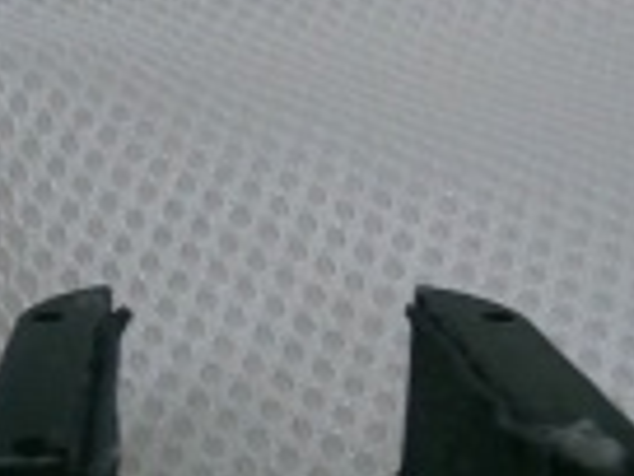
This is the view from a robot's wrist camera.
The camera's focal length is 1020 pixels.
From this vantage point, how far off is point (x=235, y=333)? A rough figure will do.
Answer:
0.11 metres
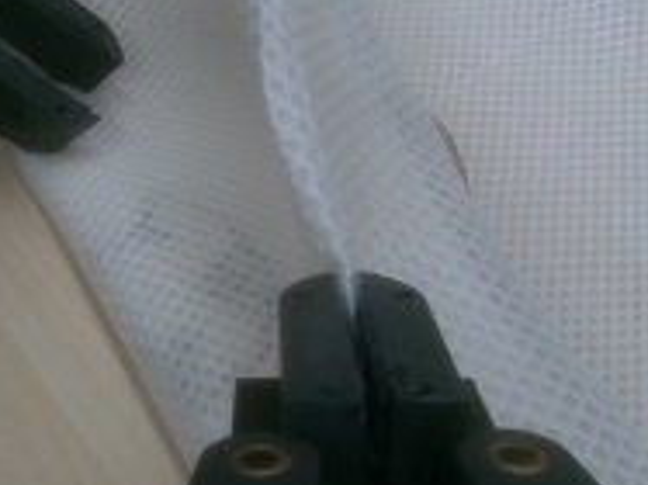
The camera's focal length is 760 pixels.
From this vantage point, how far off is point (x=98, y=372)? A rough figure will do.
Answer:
0.19 metres
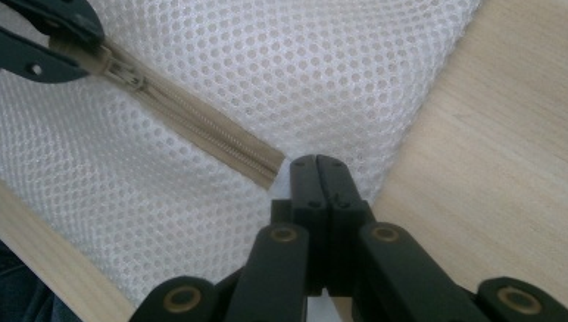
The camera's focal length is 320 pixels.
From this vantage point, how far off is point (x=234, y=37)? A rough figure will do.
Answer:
0.12 metres
